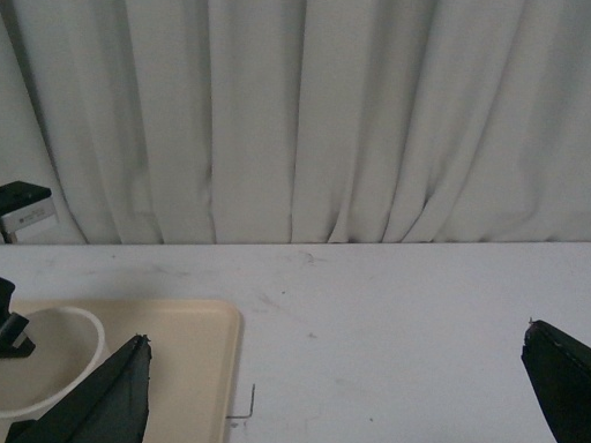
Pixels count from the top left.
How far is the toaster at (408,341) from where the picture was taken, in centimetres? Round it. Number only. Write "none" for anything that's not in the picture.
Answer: none
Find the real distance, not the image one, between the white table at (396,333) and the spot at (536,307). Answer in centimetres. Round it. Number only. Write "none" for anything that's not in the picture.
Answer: 17
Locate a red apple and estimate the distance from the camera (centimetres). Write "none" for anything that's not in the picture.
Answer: none
